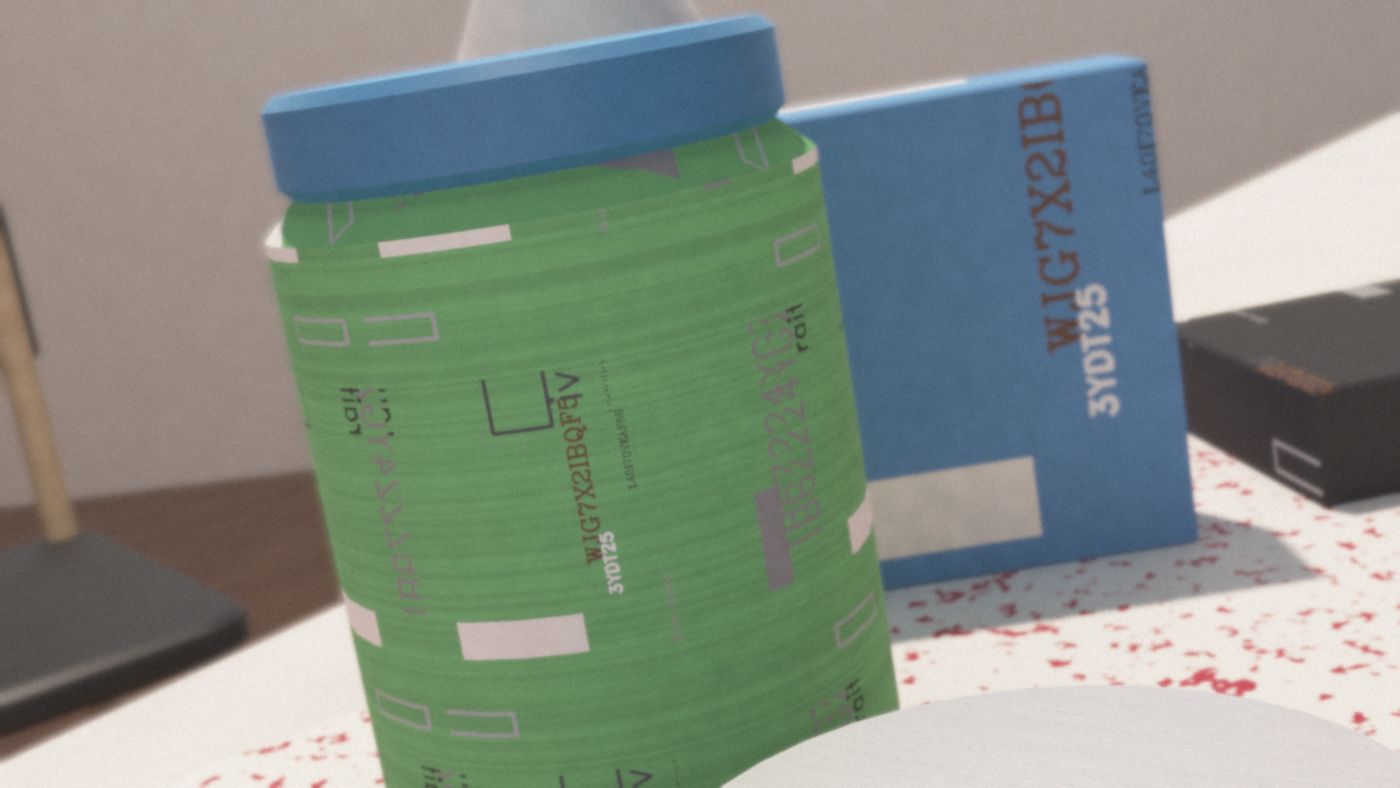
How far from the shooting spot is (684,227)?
22.7cm

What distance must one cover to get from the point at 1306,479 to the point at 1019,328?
0.07 metres

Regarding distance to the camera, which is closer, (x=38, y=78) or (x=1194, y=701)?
(x=1194, y=701)

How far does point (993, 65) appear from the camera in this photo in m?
3.34

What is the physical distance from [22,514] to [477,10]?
146.77 inches

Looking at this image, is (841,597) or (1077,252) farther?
(1077,252)

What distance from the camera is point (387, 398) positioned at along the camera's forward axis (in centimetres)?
23.2

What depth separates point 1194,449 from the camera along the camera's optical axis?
40.4 centimetres

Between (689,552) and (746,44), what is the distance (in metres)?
0.07

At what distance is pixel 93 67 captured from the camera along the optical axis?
3625mm

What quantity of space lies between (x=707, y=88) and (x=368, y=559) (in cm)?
8.0

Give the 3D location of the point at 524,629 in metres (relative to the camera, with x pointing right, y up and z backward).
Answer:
(-0.023, -0.031, -0.234)

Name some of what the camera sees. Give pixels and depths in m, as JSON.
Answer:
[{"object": "jar", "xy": [581, 411], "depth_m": 0.227}]

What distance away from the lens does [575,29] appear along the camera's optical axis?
361 mm

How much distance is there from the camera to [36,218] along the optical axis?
3.73 m

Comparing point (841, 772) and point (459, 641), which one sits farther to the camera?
point (459, 641)

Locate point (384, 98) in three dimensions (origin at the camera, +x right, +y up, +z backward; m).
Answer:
(-0.040, 0.038, -0.224)

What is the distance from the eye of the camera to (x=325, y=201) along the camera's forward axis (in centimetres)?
23.7
